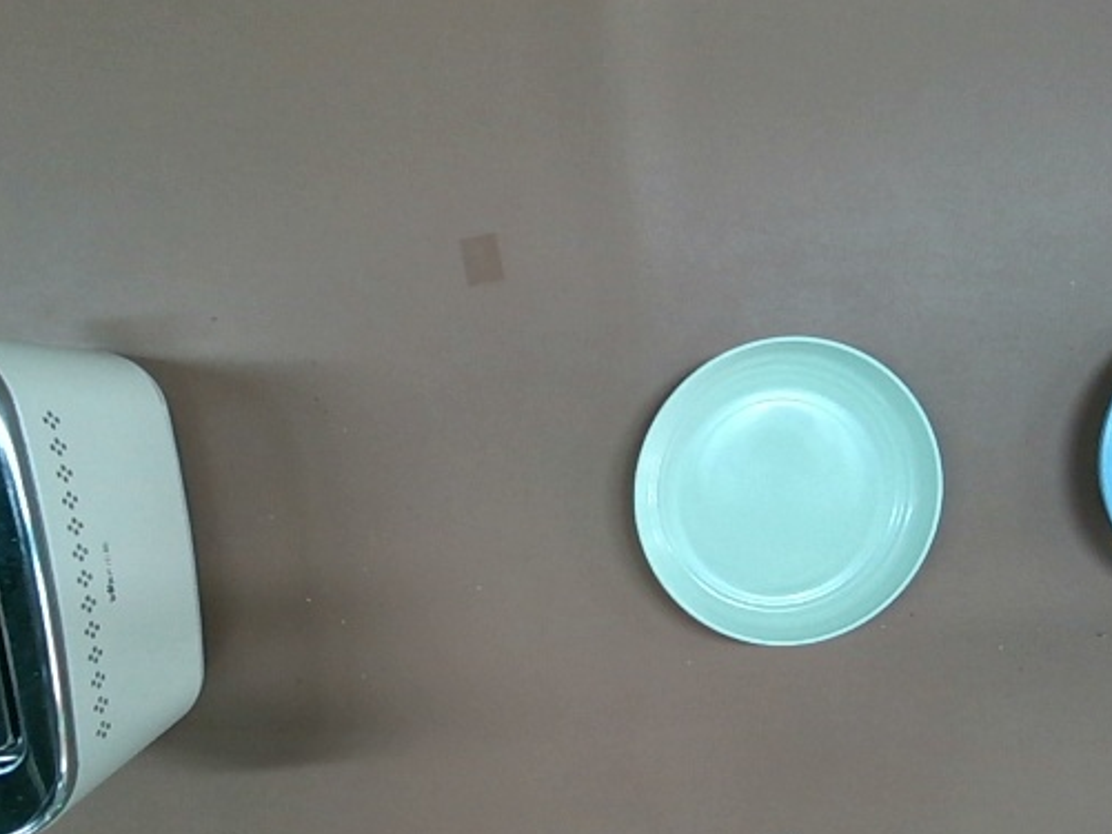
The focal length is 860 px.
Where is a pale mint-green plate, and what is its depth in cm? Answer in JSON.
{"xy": [789, 477], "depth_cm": 57.1}
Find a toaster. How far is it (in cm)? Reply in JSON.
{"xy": [38, 444], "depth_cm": 40.6}
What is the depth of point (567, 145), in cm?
54.5
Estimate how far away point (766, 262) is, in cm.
55.6
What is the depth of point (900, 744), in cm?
60.3
